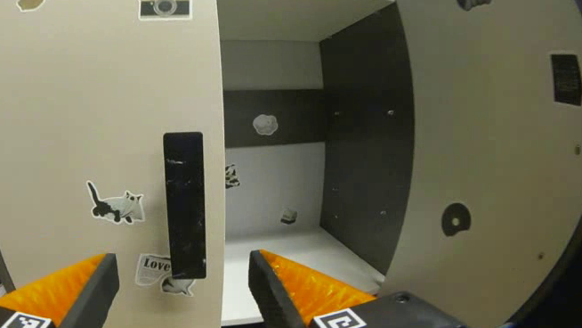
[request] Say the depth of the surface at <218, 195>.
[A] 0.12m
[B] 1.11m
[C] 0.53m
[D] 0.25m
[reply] D
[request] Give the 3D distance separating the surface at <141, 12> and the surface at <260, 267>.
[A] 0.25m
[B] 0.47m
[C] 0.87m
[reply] A
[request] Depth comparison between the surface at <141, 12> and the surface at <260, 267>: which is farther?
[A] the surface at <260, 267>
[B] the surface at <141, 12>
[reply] B
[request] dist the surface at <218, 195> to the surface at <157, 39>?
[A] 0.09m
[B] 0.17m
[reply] B
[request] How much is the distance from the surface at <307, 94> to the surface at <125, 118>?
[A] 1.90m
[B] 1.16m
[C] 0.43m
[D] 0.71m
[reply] C
